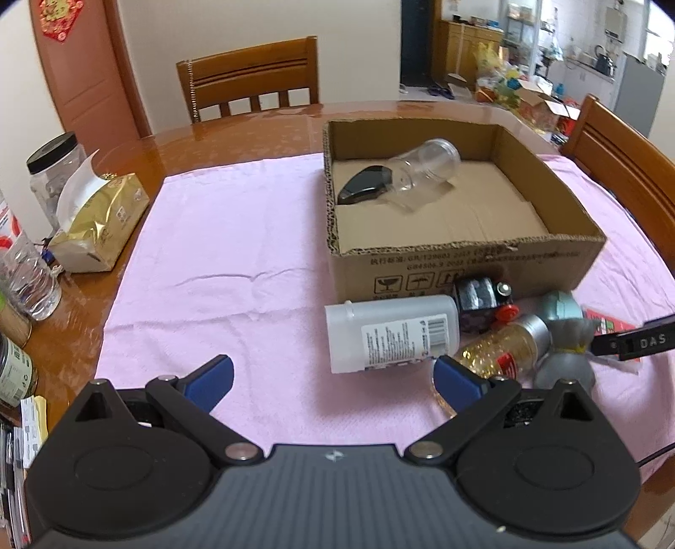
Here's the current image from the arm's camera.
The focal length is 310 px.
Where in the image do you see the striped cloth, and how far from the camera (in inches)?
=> can't see any striped cloth
Do you see a pink cloth anywhere? Return a boolean.
=> true
